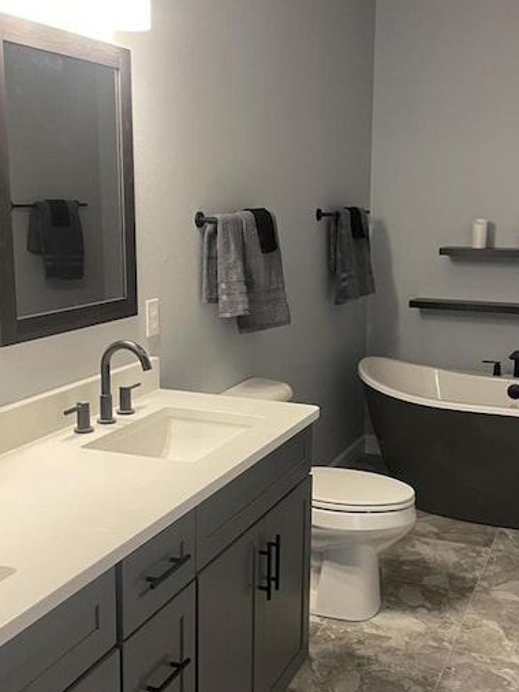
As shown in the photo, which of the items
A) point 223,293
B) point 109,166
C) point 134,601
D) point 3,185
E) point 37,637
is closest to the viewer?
point 37,637

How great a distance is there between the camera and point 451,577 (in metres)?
3.50

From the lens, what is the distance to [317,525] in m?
2.99

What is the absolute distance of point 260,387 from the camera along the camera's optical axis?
336cm

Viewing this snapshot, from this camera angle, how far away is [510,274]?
15.4 feet

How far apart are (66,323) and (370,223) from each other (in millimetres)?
2831

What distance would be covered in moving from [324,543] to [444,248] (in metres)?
2.17

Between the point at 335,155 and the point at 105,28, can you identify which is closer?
the point at 105,28

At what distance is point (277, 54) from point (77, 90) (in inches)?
54.8

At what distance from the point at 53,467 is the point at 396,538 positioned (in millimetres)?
1407

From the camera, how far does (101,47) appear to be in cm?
244

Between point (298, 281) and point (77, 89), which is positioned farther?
point (298, 281)

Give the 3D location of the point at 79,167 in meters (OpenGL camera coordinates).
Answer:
(-0.47, 0.47, -2.43)

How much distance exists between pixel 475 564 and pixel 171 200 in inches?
75.2

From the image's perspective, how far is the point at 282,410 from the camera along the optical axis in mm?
2590

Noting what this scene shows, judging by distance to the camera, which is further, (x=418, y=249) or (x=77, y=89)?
(x=418, y=249)

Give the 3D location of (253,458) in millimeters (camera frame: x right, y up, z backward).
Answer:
(-14, -270, -2185)

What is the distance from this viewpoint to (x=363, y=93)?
4.65 m

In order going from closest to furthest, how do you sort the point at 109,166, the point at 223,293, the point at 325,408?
the point at 109,166, the point at 223,293, the point at 325,408

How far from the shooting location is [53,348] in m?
2.37

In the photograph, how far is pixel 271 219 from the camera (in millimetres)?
3259

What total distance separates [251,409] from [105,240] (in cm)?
62

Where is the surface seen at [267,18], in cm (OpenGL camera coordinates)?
(3, 123, -345)
